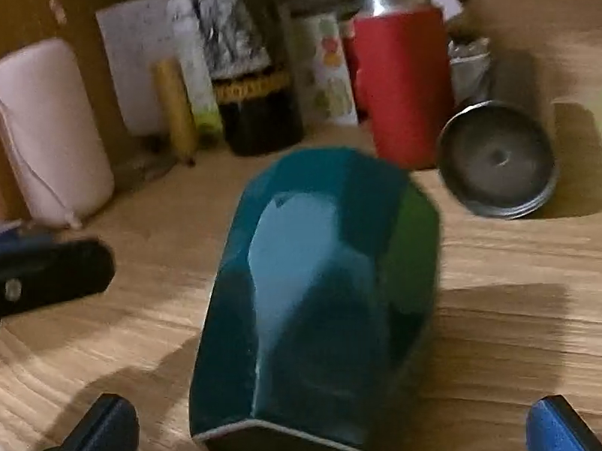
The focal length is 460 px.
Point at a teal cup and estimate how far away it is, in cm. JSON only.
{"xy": [317, 314], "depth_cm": 10.5}
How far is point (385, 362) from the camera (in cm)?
10.6
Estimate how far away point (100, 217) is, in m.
0.347
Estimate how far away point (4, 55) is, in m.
0.315
